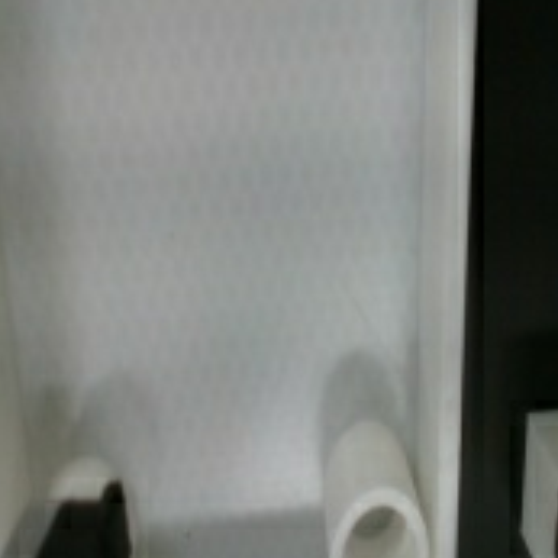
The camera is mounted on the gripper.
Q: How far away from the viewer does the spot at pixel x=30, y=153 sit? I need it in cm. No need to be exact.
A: 17
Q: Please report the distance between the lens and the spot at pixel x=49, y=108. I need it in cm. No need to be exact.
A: 16
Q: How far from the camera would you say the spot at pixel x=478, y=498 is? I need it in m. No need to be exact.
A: 0.20
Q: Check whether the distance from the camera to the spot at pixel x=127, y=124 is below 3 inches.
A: No.
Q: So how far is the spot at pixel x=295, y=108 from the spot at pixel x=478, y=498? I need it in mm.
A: 113
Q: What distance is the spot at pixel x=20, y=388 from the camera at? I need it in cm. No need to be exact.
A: 18
